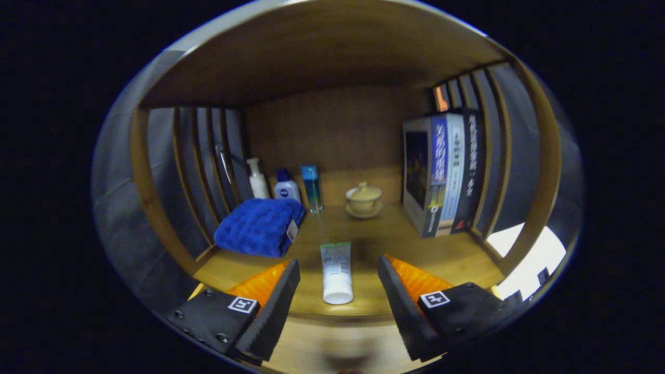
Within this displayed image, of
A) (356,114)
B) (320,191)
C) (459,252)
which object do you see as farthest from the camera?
(320,191)

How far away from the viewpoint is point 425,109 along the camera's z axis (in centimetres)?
37.1

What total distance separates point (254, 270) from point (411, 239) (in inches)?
13.12

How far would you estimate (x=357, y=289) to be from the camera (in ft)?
0.749

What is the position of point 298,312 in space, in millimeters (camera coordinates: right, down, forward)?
(-58, 206, 191)

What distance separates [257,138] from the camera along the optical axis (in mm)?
471

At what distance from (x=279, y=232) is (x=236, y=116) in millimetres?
436

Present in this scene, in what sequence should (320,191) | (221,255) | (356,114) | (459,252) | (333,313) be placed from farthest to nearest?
(320,191)
(356,114)
(221,255)
(459,252)
(333,313)

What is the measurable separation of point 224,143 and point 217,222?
0.821 feet

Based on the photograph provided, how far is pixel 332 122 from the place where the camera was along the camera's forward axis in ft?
1.405

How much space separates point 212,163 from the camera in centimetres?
34.9

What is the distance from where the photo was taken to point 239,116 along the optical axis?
431mm

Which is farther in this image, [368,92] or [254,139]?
[254,139]

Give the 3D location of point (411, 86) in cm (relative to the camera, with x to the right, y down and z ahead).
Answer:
(20.7, -34.2, 34.7)

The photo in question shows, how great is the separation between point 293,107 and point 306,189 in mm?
278

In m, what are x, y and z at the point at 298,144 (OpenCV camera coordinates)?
(-0.111, -0.165, 0.466)

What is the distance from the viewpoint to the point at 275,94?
0.373m

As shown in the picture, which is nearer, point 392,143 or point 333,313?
point 333,313

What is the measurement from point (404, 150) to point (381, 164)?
88 millimetres

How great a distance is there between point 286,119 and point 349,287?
1.608 feet

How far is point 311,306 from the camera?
0.668 feet

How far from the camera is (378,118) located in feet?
1.336

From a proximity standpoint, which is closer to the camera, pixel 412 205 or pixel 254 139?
pixel 412 205
